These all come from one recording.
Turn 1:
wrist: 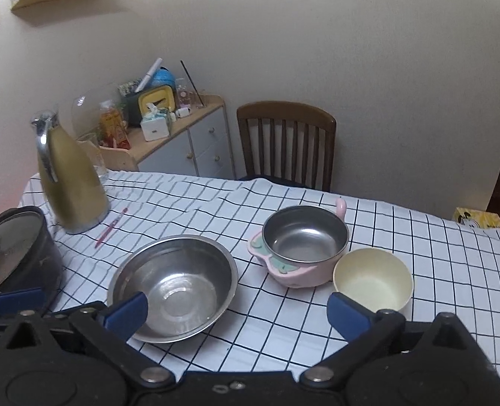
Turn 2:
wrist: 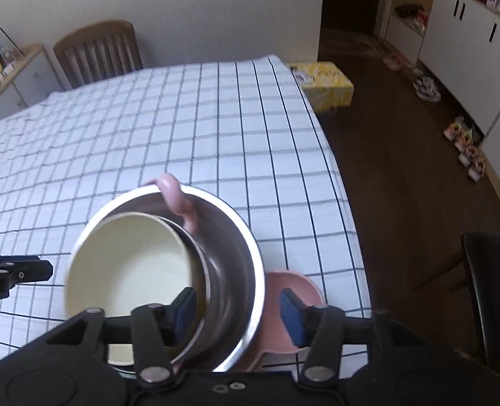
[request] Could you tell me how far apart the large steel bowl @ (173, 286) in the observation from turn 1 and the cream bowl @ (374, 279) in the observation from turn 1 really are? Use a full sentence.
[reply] The large steel bowl @ (173, 286) in the observation from turn 1 and the cream bowl @ (374, 279) in the observation from turn 1 sit about 0.313 m from each other.
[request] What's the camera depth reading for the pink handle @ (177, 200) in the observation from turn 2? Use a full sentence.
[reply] Relative to the camera, the pink handle @ (177, 200) in the observation from turn 2 sits at a depth of 0.221 m.
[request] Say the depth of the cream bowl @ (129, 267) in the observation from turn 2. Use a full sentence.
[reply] Seen from the camera, the cream bowl @ (129, 267) in the observation from turn 2 lies at a depth of 0.210 m.
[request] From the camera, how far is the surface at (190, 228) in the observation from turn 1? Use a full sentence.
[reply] The camera is separated from the surface at (190, 228) in the observation from turn 1 by 0.531 m.
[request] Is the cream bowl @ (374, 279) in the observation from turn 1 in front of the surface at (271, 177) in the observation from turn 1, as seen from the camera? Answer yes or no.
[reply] Yes.
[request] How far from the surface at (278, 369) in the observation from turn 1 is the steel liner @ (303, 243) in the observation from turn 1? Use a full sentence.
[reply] The segment joining the steel liner @ (303, 243) in the observation from turn 1 and the surface at (278, 369) in the observation from turn 1 has a length of 0.195 m.
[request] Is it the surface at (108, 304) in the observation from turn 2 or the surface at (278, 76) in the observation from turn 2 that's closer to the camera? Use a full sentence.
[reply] In the comparison between the surface at (108, 304) in the observation from turn 2 and the surface at (278, 76) in the observation from turn 2, the closer to the camera is the surface at (108, 304) in the observation from turn 2.
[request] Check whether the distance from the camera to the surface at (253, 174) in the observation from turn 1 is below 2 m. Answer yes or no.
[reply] Yes.
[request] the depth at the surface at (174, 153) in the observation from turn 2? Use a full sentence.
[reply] The camera is separated from the surface at (174, 153) in the observation from turn 2 by 0.418 m.
